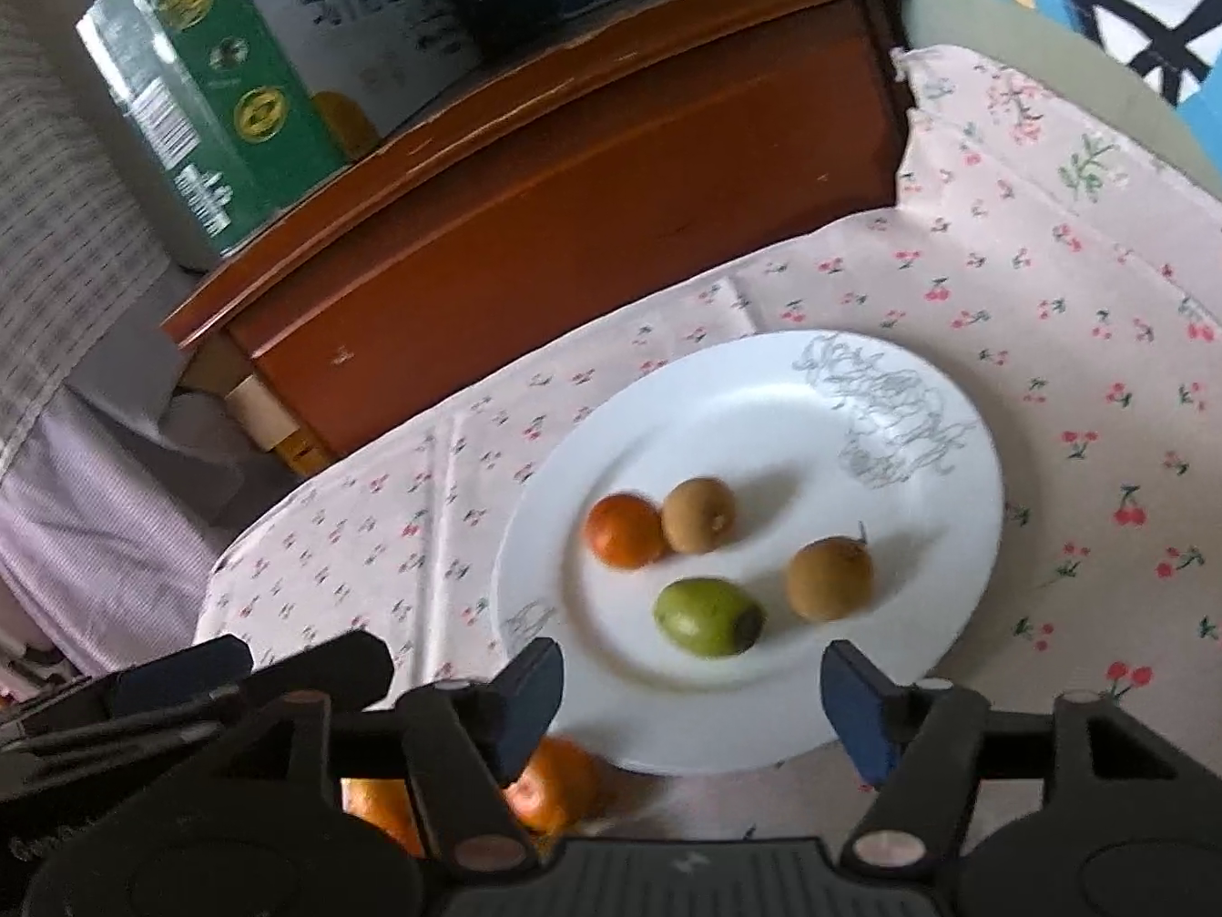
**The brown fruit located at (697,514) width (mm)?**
approximately 28 mm

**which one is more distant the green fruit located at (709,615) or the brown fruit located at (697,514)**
the brown fruit

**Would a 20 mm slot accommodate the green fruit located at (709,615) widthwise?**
no

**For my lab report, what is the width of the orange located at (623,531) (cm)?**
approximately 3.2 cm

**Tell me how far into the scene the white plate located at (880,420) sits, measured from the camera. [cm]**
approximately 26.5 cm

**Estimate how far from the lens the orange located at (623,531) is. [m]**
approximately 0.256 m

